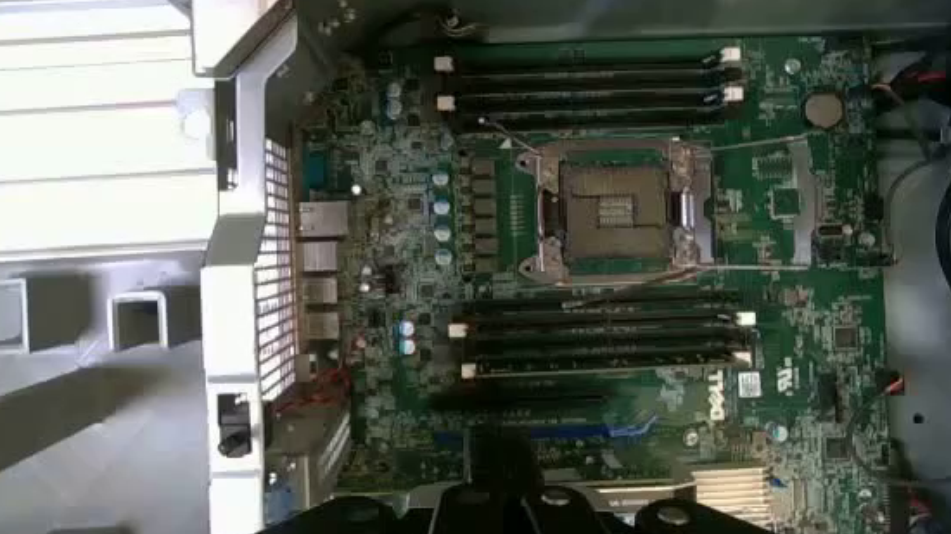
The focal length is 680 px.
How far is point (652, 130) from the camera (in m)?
0.365
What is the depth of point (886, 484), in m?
0.362
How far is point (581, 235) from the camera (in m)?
0.360
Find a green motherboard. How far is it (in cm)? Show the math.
Position in the image: (638, 415)
Opposite edges: (335, 304), (882, 301)
Apparent span = sqrt((882 - 335)^2 + (304 - 301)^2) = 547 px
True span ≈ 29.4 cm
Depth = focal length * true span / apparent span = 680 * 29.4 / 547 = 36.5 cm
